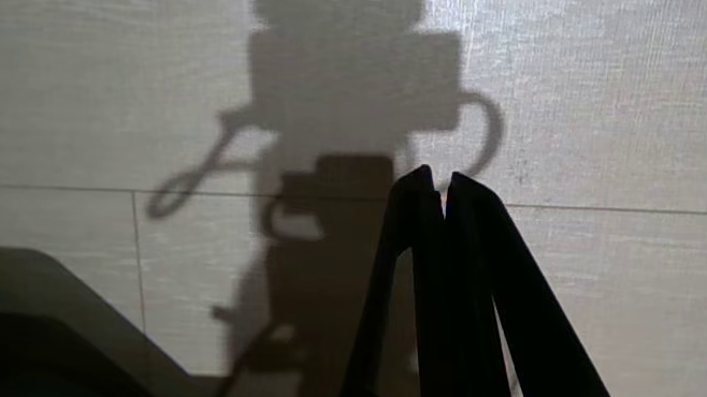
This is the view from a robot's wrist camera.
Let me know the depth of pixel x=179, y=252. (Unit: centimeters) 47.7
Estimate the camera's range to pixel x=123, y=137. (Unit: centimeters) 45.4
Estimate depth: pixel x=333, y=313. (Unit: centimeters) 48.4
